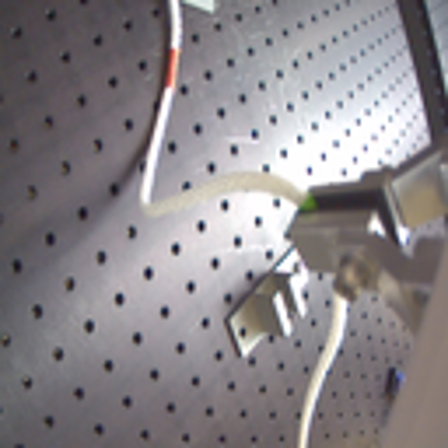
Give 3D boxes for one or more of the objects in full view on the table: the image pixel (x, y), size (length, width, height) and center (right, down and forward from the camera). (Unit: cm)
- metal bracket: [271, 309], [8.4, 4.3, 2.8], [4.6, 5.4, 29.7] cm

